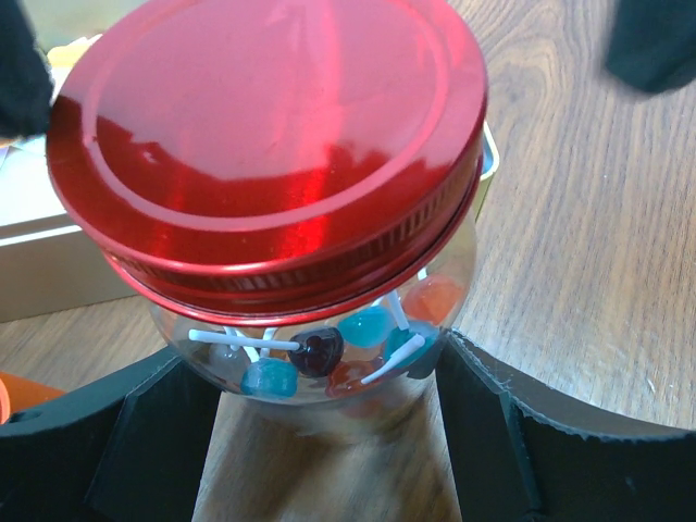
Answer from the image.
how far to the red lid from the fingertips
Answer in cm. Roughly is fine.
10 cm from the fingertips.
